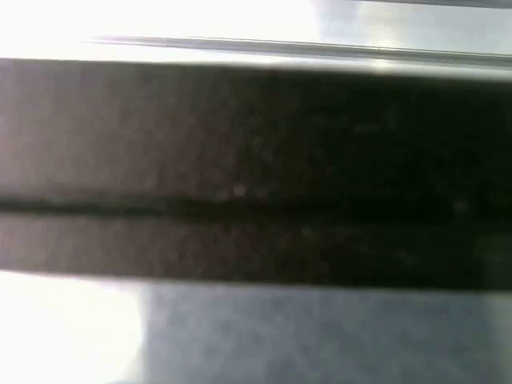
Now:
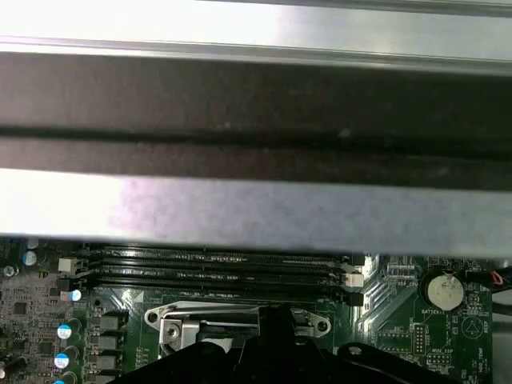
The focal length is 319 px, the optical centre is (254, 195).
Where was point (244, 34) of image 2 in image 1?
[247, 29]
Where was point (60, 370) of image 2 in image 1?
out of view
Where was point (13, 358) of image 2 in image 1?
out of view
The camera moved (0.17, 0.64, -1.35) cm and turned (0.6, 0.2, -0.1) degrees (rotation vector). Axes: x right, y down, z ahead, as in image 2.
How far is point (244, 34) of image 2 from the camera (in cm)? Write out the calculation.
In image 1: (247, 29)
Lens distortion: small
Corrected for the turn = (247, 29) rotated by (-0.6, -0.2, 0.1) degrees = (246, 33)
Disparity in x = 246 - 244 = 2 px, too small to triangulate
Depth ≈ 21.2 cm
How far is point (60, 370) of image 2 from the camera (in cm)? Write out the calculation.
In image 1: out of view, so can't triangulate
Depth ≈ 17.3 cm
